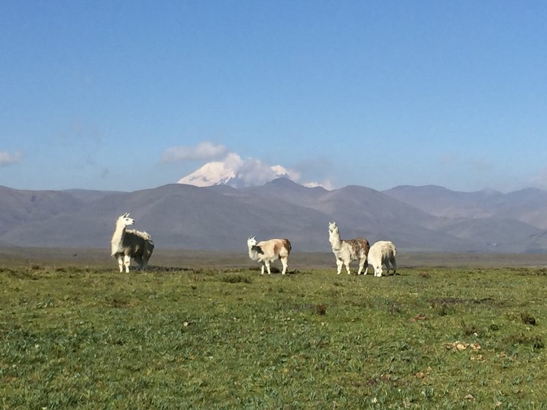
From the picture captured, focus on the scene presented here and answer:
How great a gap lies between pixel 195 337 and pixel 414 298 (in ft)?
35.1

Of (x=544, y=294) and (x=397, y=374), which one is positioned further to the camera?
(x=544, y=294)

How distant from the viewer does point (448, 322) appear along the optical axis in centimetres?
1908

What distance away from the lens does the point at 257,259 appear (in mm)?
36375

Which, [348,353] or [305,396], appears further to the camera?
[348,353]

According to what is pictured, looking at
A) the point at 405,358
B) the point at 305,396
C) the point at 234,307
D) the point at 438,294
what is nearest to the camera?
the point at 305,396

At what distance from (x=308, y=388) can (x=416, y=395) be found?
6.66 ft

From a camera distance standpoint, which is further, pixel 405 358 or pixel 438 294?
pixel 438 294

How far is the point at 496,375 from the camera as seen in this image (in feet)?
44.4

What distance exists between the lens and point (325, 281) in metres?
30.5

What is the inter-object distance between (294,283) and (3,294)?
1176 centimetres

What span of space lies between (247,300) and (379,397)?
447 inches

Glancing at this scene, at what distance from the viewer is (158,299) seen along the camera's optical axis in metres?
22.5

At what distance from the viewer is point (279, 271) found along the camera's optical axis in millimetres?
39125

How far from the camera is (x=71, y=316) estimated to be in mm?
18719

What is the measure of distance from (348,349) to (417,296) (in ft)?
33.1

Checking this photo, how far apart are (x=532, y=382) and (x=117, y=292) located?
14839mm

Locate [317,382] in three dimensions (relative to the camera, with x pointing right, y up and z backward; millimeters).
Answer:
(878, -3534, -13117)

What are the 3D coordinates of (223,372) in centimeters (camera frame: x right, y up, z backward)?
(-103, -348, -1364)

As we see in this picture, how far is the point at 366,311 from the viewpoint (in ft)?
68.4

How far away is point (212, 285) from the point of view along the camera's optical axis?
26.8 meters

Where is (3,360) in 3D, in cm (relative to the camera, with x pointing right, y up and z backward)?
(-569, -327, -1386)

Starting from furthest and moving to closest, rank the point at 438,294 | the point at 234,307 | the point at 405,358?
the point at 438,294
the point at 234,307
the point at 405,358
